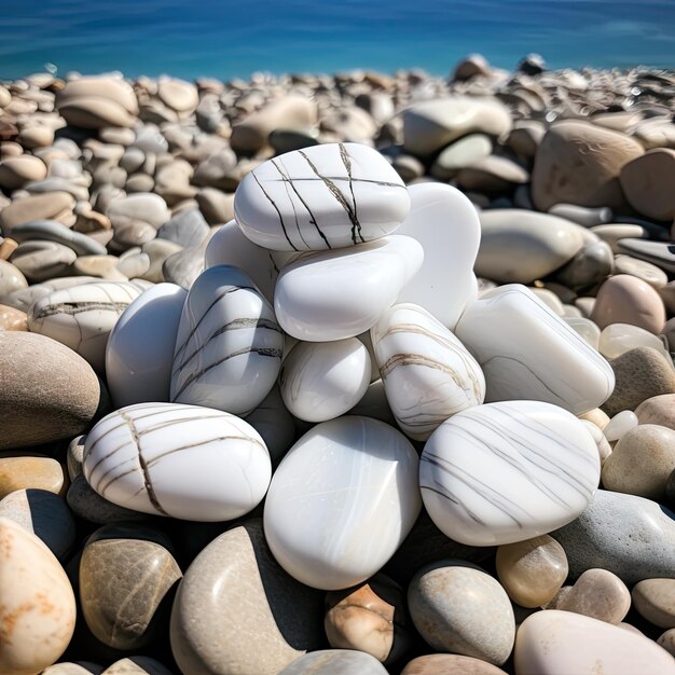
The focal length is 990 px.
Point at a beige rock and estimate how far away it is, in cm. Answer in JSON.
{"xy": [581, 165], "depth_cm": 80.7}
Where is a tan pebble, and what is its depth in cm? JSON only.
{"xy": [532, 569], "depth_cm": 39.4}
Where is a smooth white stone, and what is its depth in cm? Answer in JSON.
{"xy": [177, 462], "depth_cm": 38.8}
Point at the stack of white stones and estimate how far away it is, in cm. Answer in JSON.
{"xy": [347, 372], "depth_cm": 41.2}
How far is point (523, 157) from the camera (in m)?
0.902
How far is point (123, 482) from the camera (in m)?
0.387
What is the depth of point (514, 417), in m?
0.410
